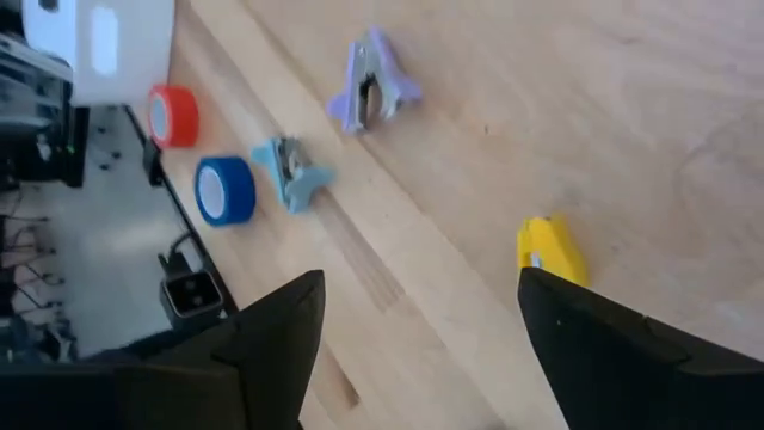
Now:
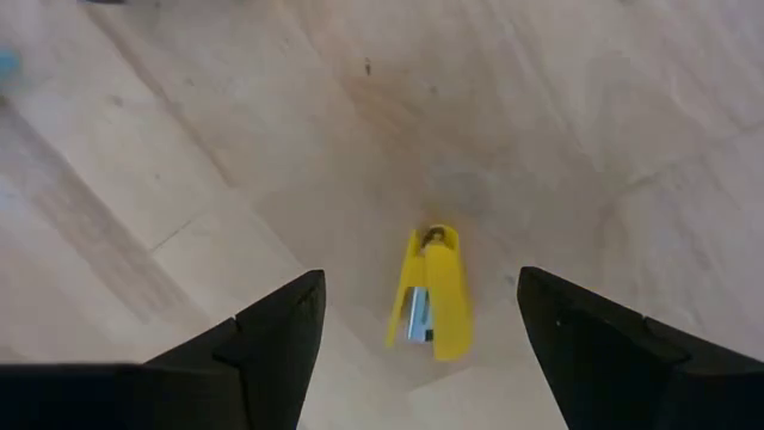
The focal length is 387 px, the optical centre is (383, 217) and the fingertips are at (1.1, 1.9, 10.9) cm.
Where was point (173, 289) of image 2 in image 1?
[396, 285]
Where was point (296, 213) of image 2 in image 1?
[460, 221]
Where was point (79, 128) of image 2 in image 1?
[355, 197]
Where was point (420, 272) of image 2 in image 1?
[529, 240]
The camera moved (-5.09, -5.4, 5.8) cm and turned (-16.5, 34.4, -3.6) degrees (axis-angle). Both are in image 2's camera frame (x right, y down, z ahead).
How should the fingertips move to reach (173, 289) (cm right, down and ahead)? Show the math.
In image 1: (396, 285)
Lens distortion: small
With the camera's turn undone = (396, 285) rotated by (16.5, -34.4, 3.6) degrees = (135, 163)
Disparity in y = 163 - 289 = -126 px
Pixels from centre = 163 - 217 = -54 px
Depth = (focal length * move down - pixels from centre * move ahead) / disparity = (387 * (-5.4) - (-54) * 5.8) / (-126) = (-2089.8 - (-313.2)) / (-126) = -1776.6 / (-126) = 14.1 cm
Right of the camera = (x - centre x) * depth / focal length = (173 - 383) * 14.1 / 387 = -7.7 cm
Down from the camera = (y - centre y) * depth / focal length = (289 - 217) * 14.1 / 387 = 2.6 cm
From the fingertips = (right, down, depth) - fingertips = (-7.7, 2.6, 14.1) - (1.1, 1.9, 10.9) = (-8.8, 0.7, 3.2) cm
Between the fingers? no
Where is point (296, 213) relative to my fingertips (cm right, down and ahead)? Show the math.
In image 1: (460, 221)
Lens distortion: small
With the camera's turn undone = (460, 221) rotated by (16.5, -34.4, 3.6) degrees = (218, 97)
Disparity in y = 97 - 213 = -116 px
Pixels from centre = 97 - 217 = -120 px
Depth = (focal length * move down - pixels from centre * move ahead) / disparity = (387 * (-5.4) - (-120) * 5.8) / (-116) = (-2089.8 - (-696)) / (-116) = -1393.8 / (-116) = 12.0 cm
Right of the camera = (x - centre x) * depth / focal length = (296 - 383) * 12.0 / 387 = -2.7 cm
Down from the camera = (y - centre y) * depth / focal length = (213 - 217) * 12.0 / 387 = -0.1 cm
From the fingertips = (right, down, depth) - fingertips = (-2.7, -0.1, 12.0) - (1.1, 1.9, 10.9) = (-3.8, -2.0, 1.1) cm
Between the fingers? no
